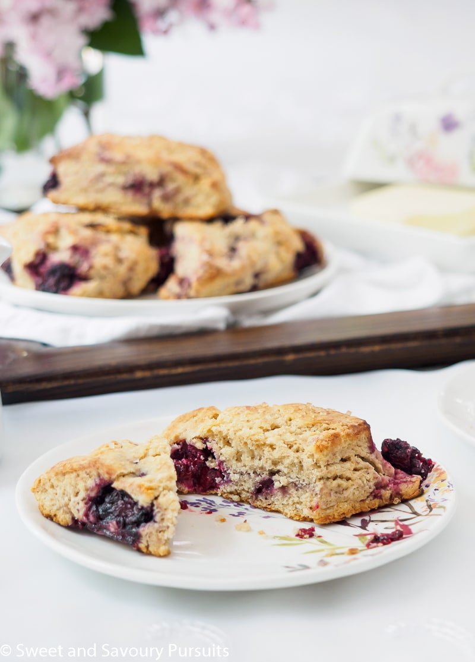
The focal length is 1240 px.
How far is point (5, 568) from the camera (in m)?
0.48
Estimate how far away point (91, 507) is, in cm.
47.5
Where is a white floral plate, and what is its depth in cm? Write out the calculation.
Position in the image: (238, 533)
Opposite edges: (23, 520), (433, 537)
Span in the image = sqrt((433 - 23)^2 + (537 - 520)^2) = 410 px
Actual span ≈ 15.5 cm
Depth = focal length * actual span / span in the image = 1240 * 15.5 / 410 = 46.9 cm
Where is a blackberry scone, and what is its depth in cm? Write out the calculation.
Position in the image: (291, 462)
Opposite edges: (161, 437), (424, 477)
Span in the image = sqrt((424 - 161)^2 + (477 - 437)^2) = 266 px
Actual span ≈ 10.8 cm
Depth = focal length * actual span / span in the image = 1240 * 10.8 / 266 = 50.3 cm
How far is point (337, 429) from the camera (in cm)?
49.7
